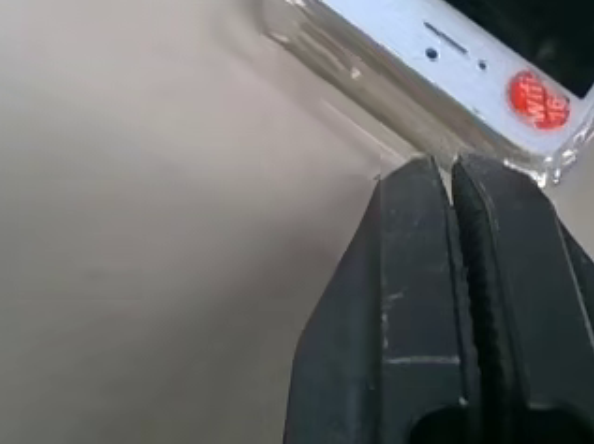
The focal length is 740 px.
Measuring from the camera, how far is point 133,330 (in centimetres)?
9.5

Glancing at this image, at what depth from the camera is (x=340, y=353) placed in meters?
0.07

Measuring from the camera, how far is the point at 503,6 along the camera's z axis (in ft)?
0.40

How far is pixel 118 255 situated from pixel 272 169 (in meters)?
0.03

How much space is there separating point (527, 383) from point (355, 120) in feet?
0.23

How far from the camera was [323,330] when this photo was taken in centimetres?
6.8

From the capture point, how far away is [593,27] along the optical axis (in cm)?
12.2

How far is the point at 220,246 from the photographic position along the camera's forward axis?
0.10m

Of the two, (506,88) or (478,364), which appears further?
(506,88)

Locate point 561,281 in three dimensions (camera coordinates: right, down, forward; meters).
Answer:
(0.024, 0.005, 0.065)

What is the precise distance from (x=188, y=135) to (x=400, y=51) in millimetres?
35

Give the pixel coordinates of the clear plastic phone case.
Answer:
(300, 25)

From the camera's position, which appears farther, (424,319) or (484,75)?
(484,75)

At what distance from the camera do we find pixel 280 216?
4.32 inches

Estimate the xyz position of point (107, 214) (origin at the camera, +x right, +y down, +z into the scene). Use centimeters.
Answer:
(-2.5, -0.1, 10.4)

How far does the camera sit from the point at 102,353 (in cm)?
9.3
